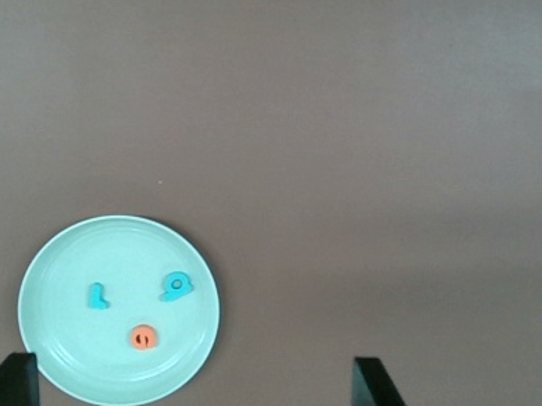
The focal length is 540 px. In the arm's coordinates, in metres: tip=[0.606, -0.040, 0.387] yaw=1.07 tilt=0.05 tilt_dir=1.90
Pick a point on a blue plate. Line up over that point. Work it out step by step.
Blue plate: at (118, 299)
Going straight down, the gripper lands at: (208, 202)
Error right in the image ≈ -0.093 m
Error up in the image ≈ -0.099 m
Image right, in the arm's axes = (cos(yaw), sin(yaw)) = (cos(1.07), sin(1.07)) = (0.480, 0.877)
Image up, in the arm's axes = (-sin(yaw), cos(yaw)) = (-0.877, 0.480)
Move = error right × image right + error up × image up = -0.093 × (0.480, 0.877) + (-0.099) × (-0.877, 0.480) = (0.042, -0.129) m
Target = tip + move = (0.606, -0.040) + (0.042, -0.129) = (0.648, -0.169) m
Length of the move = √(0.042² + (-0.129)²) = 0.136 m
Already lined up (within 0.02 m)? 0.136 ≥ 0.02, so no
